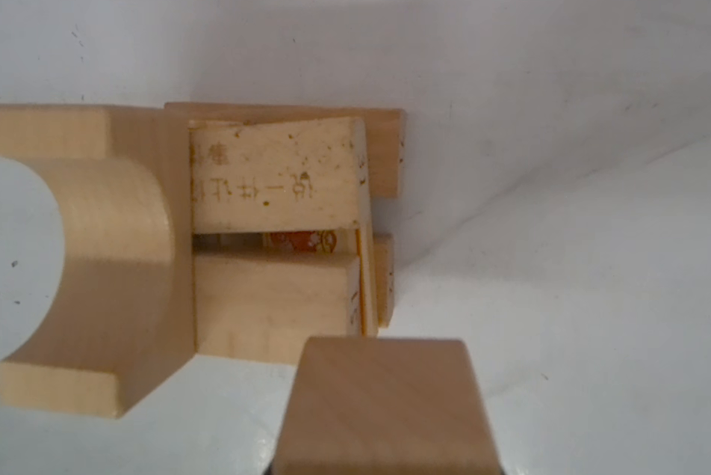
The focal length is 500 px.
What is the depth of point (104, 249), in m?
0.122
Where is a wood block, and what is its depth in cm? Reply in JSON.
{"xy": [384, 442], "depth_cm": 6.6}
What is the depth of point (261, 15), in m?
0.164
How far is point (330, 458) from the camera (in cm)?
6.5
